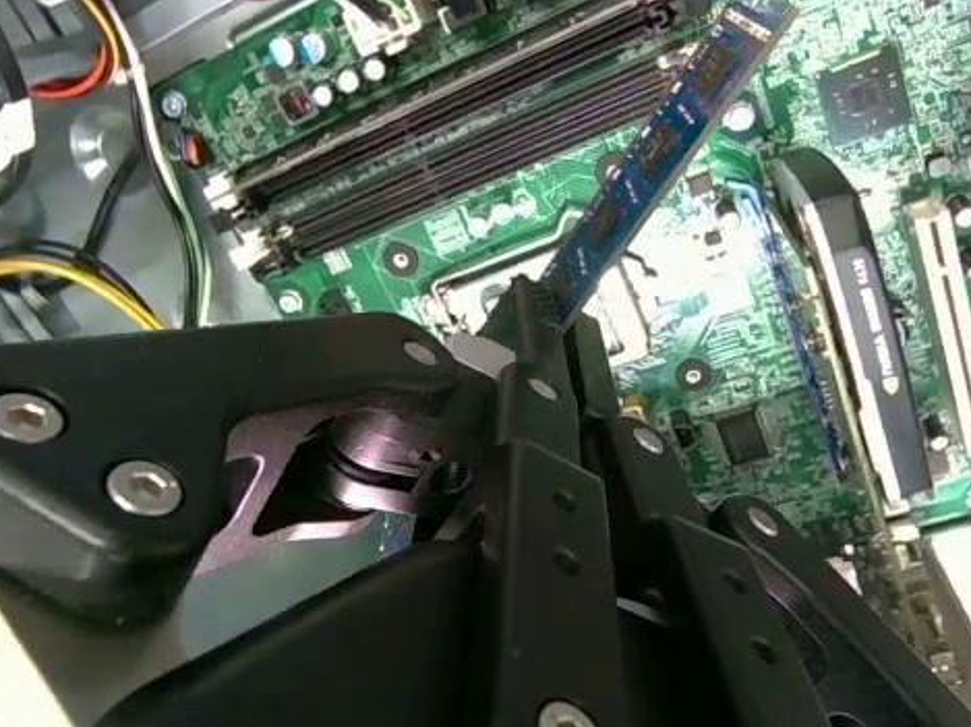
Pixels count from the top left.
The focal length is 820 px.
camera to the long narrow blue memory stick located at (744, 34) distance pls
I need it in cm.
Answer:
14.4
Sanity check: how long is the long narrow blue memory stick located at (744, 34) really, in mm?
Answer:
65
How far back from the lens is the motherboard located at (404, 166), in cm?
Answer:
25.2
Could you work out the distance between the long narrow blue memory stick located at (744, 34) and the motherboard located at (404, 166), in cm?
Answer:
12.9
